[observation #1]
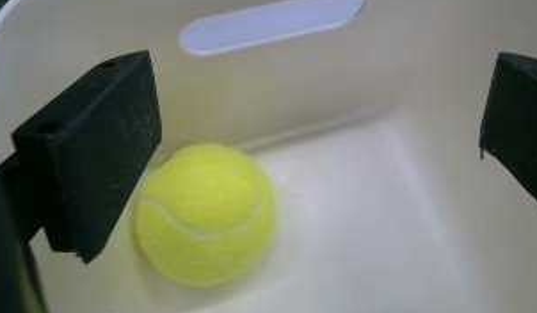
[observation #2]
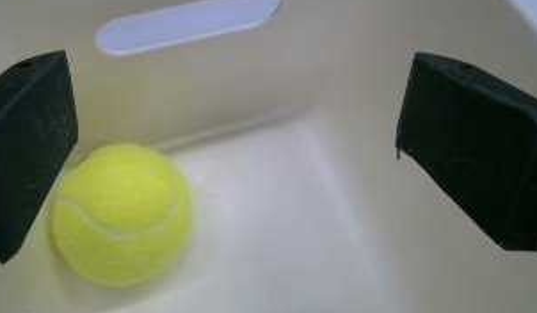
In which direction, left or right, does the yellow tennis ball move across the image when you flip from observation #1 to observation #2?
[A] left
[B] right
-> A
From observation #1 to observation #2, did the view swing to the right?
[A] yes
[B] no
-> A
